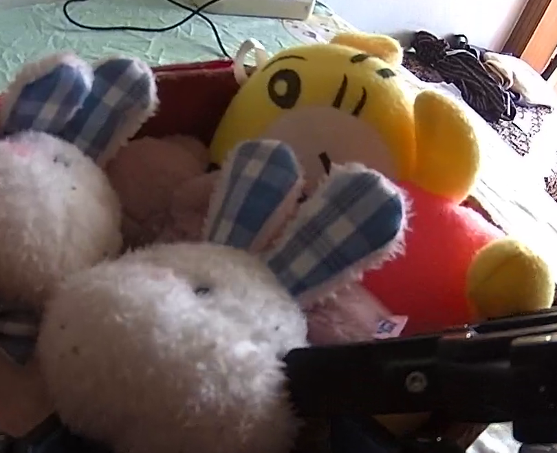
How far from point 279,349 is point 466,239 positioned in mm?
102

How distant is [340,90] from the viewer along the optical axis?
204 mm

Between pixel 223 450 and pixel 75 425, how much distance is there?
36mm

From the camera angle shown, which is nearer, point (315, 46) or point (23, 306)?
point (23, 306)

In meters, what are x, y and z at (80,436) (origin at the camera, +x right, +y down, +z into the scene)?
(-0.048, 0.051, 0.111)

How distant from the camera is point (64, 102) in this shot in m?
0.172

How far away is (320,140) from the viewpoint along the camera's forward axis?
0.673ft

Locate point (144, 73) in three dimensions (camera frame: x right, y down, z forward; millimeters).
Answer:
(-53, -63, 197)

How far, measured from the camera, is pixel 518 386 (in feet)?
0.281

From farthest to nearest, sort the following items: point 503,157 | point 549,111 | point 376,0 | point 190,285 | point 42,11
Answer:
point 549,111 > point 376,0 > point 503,157 > point 42,11 > point 190,285

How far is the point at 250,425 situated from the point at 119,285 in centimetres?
4.5

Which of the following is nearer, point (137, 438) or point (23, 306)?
point (137, 438)

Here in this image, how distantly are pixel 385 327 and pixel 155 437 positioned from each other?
89 mm

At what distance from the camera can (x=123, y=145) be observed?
8.05 inches

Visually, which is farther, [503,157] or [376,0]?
[376,0]

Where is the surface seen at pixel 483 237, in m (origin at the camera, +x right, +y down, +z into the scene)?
(0.083, 0.003, 0.195)

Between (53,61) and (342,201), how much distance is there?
10.8cm

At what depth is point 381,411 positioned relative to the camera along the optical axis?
0.109 metres

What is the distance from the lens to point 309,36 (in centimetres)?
66.3

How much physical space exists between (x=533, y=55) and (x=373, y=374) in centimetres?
168.9

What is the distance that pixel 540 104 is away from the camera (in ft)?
4.068

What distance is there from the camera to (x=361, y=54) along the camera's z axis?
0.711 feet

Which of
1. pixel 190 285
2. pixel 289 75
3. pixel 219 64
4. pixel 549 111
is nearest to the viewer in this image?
pixel 190 285
